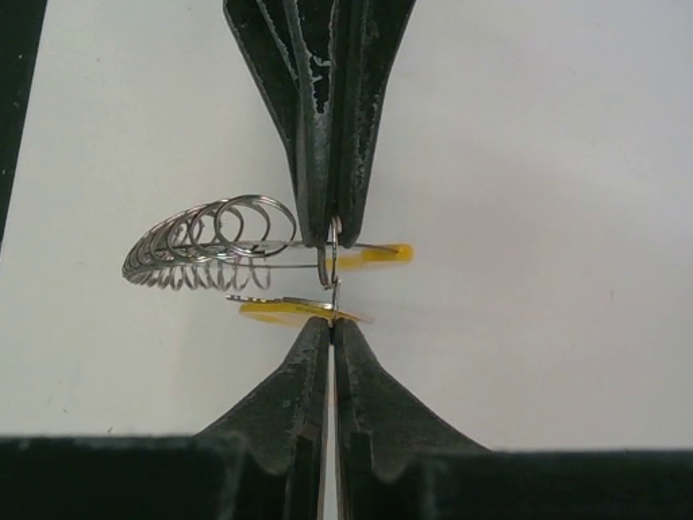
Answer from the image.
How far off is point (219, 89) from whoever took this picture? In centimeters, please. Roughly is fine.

Point (219, 89) sits about 37 cm away.

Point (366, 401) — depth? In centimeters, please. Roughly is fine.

9 cm, roughly.

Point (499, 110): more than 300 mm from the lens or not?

yes

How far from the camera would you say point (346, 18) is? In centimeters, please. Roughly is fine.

It's roughly 12 cm from the lens.

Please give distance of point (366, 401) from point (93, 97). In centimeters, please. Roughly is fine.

About 30 cm apart.

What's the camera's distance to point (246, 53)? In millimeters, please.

It's roughly 162 mm from the lens.

